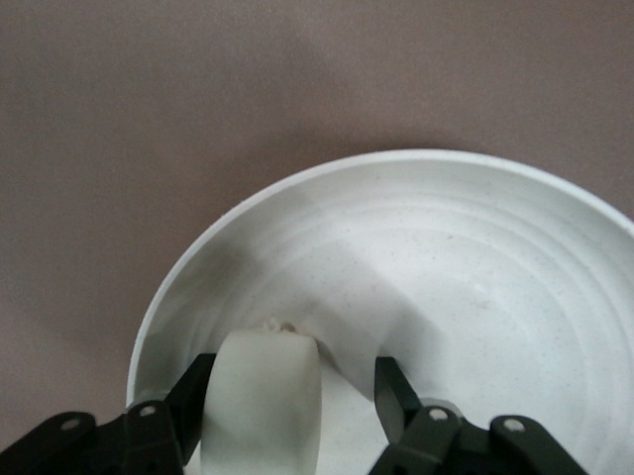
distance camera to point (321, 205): 13.2 cm.
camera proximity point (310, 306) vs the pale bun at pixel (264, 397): The pale bun at pixel (264, 397).
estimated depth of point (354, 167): 11.6 cm.
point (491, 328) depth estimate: 13.5 cm.
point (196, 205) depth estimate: 13.8 cm.
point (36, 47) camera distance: 13.1 cm.
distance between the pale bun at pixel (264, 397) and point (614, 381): 12.3 cm.
